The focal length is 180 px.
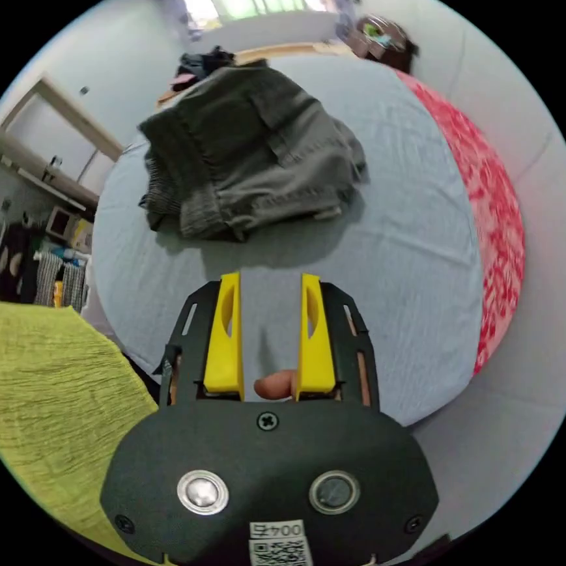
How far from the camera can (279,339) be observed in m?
0.38

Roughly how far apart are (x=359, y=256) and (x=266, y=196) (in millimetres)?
240

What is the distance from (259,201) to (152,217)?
1.076 feet

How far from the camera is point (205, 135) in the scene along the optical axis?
329 millimetres

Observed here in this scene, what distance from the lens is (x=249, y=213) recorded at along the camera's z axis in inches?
13.96

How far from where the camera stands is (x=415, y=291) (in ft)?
1.17

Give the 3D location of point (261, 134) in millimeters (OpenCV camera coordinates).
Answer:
(-47, -361, 356)

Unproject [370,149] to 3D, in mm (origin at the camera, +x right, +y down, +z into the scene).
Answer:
(274, -406, 436)

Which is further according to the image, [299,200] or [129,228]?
[129,228]

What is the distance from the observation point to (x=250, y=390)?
354 millimetres

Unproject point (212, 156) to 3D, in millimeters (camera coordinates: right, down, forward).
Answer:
(-172, -314, 367)

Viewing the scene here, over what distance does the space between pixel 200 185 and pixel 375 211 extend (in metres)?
0.43

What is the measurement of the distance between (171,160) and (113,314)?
55.5cm

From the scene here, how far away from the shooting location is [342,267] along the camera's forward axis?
38.9 cm

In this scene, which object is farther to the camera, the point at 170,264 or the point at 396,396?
the point at 170,264

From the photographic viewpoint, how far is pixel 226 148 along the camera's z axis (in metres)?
0.36

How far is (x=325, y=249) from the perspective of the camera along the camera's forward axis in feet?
1.31

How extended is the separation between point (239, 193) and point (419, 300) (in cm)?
46.3

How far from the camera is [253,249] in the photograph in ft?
1.39

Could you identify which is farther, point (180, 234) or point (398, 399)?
point (180, 234)

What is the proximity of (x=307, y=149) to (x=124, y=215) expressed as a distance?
2.390 feet
